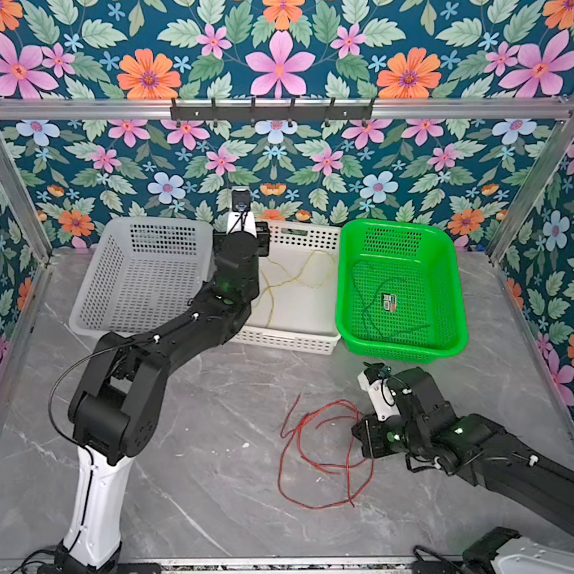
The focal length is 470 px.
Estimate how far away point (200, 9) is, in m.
0.81
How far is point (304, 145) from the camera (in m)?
1.03
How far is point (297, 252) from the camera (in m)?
1.20
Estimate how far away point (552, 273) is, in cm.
104.3
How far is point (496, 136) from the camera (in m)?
1.02
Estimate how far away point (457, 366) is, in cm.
101.5
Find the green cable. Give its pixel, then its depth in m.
(366, 310), 1.094 m
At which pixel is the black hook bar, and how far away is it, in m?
(214, 112), 0.934 m
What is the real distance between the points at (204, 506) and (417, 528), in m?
0.37
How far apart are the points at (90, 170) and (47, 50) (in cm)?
26.6
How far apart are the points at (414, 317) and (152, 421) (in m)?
0.72
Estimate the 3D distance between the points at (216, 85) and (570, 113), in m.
0.70
